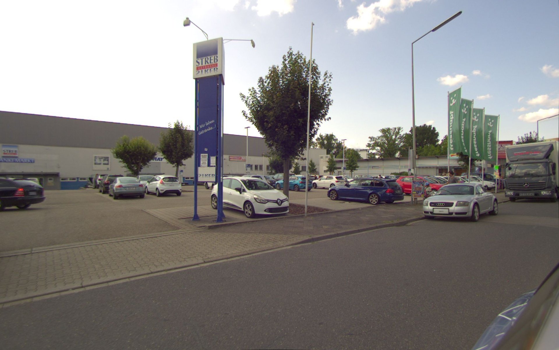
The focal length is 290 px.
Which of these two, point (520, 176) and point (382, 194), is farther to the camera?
point (520, 176)

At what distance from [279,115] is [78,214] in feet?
28.9

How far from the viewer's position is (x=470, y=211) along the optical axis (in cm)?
1002

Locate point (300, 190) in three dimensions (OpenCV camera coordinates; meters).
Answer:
(2.48, 1.79, 29.05)

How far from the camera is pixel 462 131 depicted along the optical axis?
21.0 m

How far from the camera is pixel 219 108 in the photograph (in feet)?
32.1

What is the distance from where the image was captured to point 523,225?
29.4ft

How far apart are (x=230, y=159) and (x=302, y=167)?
20001 mm

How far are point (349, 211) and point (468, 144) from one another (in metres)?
14.9

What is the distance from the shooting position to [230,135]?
73.5 metres

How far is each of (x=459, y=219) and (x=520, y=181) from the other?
431 inches

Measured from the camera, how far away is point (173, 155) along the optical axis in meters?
25.3

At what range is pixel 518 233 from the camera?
7.65m

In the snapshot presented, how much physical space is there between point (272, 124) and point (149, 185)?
12915 mm

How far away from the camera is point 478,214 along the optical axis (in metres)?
10.2

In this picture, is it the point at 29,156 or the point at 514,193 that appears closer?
the point at 514,193

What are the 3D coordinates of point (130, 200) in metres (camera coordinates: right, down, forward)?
(-9.11, 1.73, 18.13)

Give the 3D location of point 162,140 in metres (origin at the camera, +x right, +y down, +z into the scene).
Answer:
(-10.16, -2.64, 25.78)

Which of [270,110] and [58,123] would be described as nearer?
[270,110]

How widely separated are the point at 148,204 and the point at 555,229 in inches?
628

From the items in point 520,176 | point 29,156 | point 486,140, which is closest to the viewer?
point 520,176

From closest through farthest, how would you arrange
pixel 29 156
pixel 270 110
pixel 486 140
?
pixel 270 110
pixel 486 140
pixel 29 156

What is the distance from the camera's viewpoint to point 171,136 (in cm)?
2630
